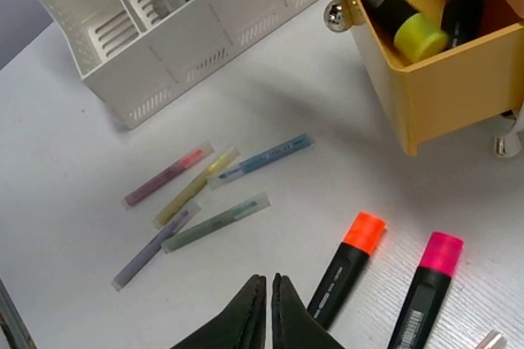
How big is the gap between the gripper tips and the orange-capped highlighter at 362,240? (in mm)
239 millimetres in a straight line.
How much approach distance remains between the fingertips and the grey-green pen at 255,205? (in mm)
222 millimetres in the pointing direction.
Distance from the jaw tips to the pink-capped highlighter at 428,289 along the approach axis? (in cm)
It's 10.4 centimetres.
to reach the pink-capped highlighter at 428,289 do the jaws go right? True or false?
True.
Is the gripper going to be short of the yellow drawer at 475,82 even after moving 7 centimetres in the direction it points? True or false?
True.
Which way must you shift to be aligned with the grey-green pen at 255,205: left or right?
It's left for the grey-green pen at 255,205.
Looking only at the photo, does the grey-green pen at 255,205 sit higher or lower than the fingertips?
The grey-green pen at 255,205 is higher in the photo.
